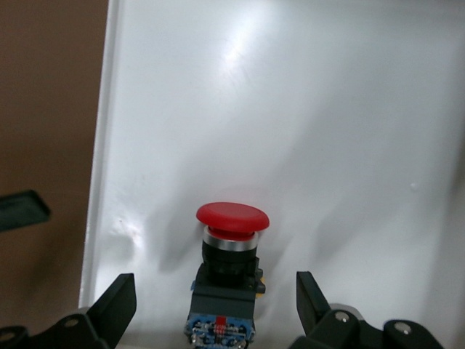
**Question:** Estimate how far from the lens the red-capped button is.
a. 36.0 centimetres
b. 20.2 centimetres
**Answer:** b

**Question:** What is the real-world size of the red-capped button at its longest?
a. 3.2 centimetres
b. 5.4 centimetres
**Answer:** b

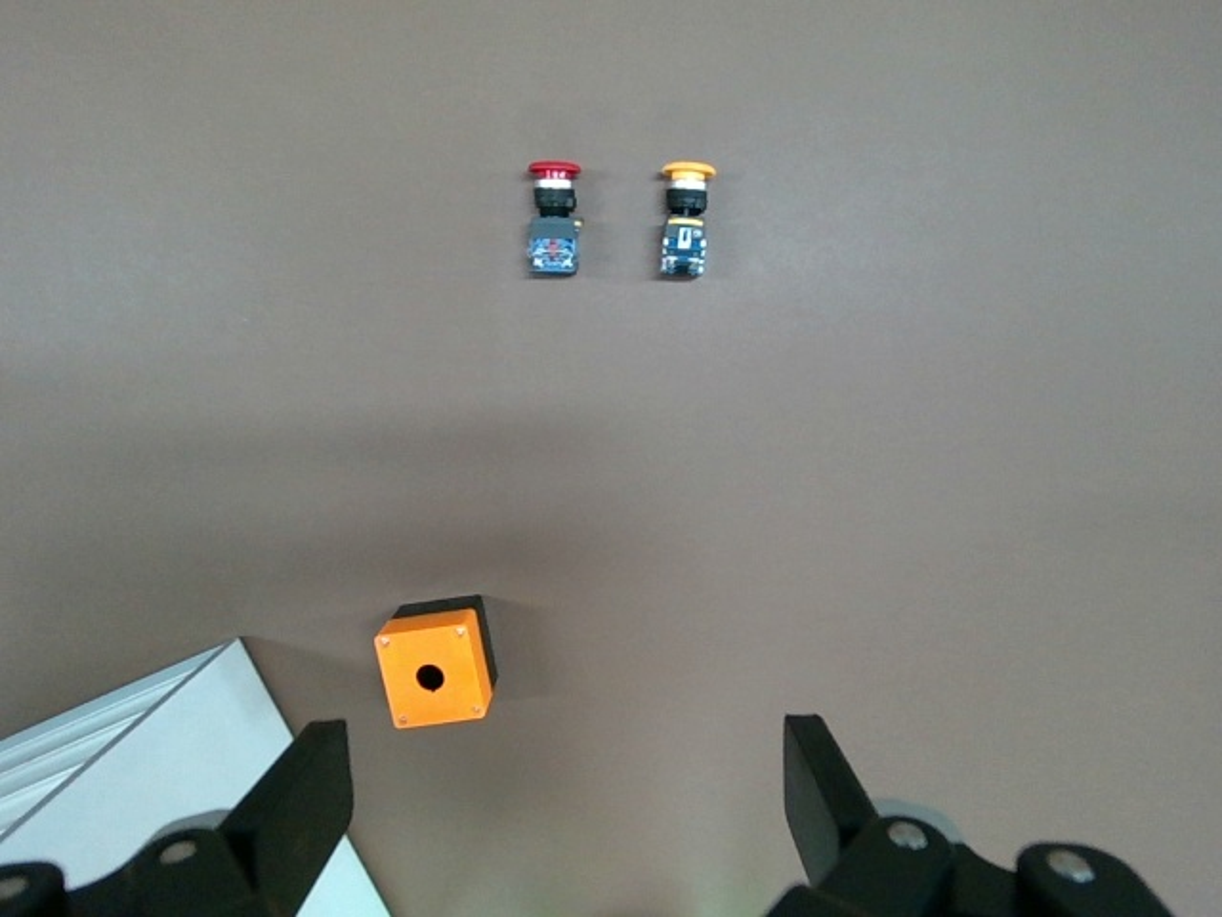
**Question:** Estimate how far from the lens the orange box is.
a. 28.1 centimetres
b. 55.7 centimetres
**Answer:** b

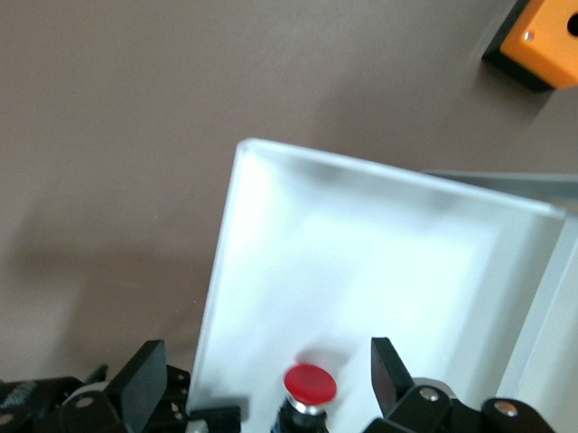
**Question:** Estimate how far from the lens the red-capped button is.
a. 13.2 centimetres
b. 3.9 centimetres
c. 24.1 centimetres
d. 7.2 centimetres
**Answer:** c

